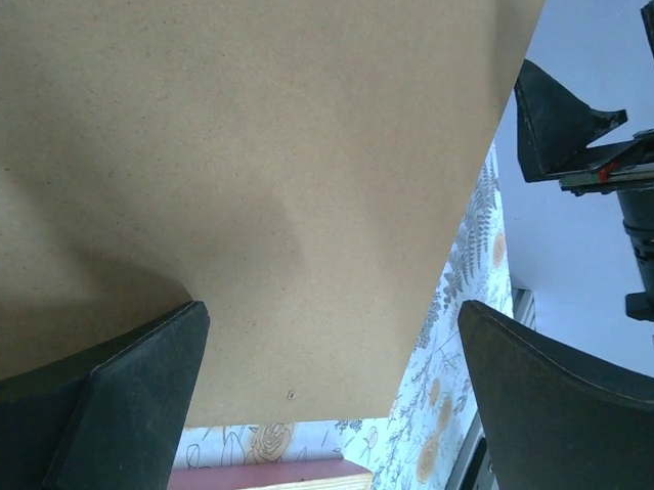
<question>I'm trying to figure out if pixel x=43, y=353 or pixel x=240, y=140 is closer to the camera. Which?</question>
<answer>Pixel x=43, y=353.</answer>
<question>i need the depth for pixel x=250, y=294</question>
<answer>17.6cm.</answer>
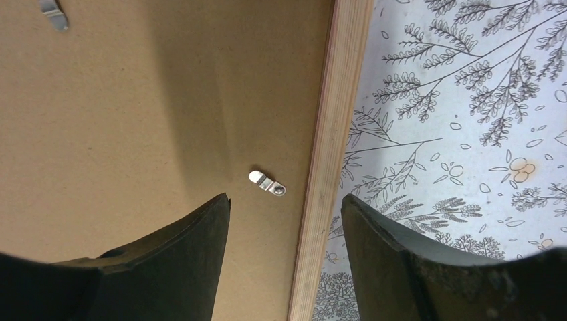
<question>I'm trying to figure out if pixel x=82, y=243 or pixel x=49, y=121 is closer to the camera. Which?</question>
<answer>Pixel x=49, y=121.</answer>
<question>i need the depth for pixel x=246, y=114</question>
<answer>15.3cm.</answer>
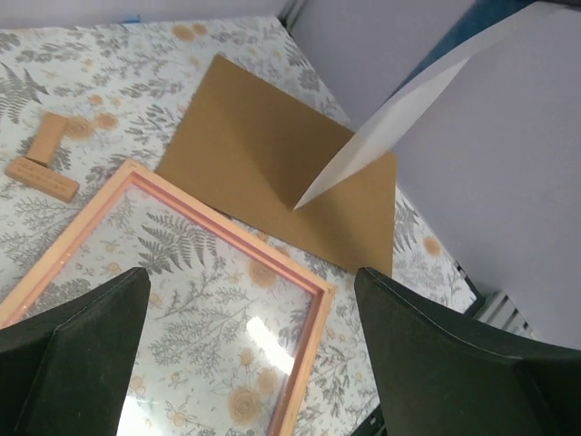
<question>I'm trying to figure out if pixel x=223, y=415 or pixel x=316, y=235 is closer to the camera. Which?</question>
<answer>Pixel x=223, y=415.</answer>
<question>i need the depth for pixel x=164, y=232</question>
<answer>49.2cm.</answer>
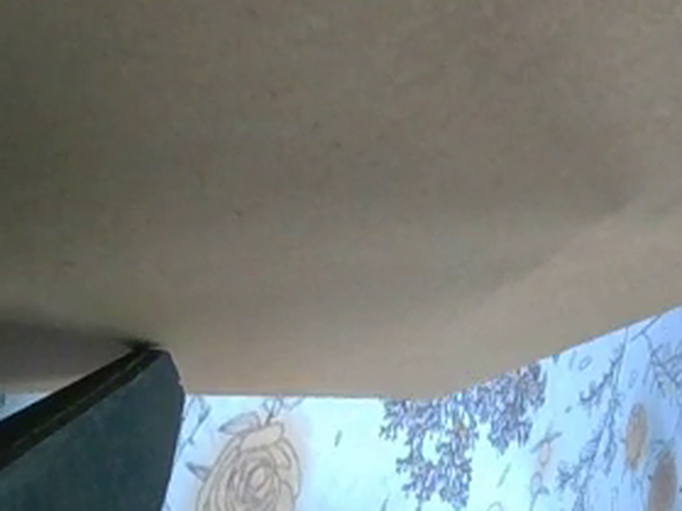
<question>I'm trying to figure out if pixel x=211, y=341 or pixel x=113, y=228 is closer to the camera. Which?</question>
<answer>Pixel x=113, y=228.</answer>
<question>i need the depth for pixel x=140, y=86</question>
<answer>8.7cm.</answer>
